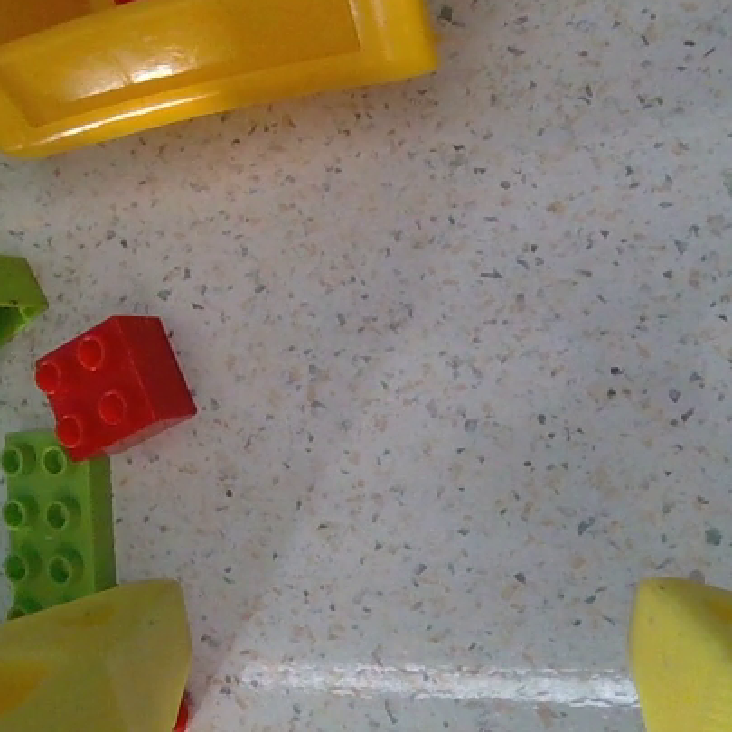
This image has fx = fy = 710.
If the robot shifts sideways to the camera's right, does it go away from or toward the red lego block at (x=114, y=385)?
away from
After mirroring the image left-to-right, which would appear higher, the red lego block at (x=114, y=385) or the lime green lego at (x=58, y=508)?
the red lego block
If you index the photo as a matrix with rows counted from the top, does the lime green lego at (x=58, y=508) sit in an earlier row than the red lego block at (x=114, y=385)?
no
